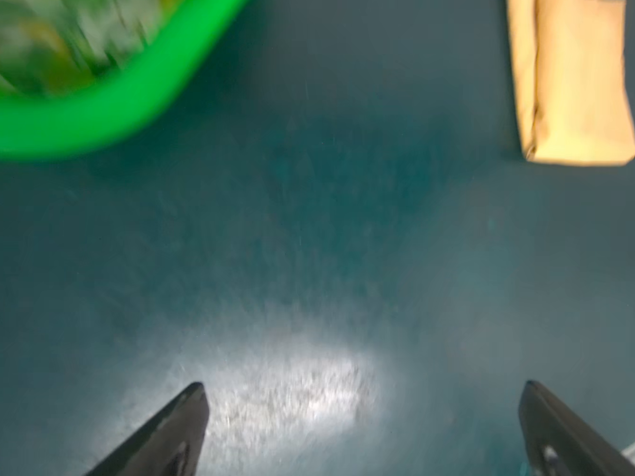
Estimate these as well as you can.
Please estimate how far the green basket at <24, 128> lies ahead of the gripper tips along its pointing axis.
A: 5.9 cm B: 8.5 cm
A
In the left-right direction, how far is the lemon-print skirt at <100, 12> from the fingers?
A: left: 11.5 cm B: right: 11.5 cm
A
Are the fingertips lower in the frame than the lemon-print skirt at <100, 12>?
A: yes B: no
A
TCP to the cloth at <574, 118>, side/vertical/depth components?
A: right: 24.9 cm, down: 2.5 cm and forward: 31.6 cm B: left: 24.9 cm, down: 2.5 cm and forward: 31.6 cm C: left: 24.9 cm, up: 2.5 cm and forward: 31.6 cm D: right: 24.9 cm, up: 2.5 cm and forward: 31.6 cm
D
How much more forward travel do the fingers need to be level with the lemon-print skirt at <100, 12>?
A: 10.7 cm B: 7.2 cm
A
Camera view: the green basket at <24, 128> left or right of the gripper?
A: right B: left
B
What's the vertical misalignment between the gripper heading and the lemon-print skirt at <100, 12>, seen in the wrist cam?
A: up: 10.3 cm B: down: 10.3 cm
A
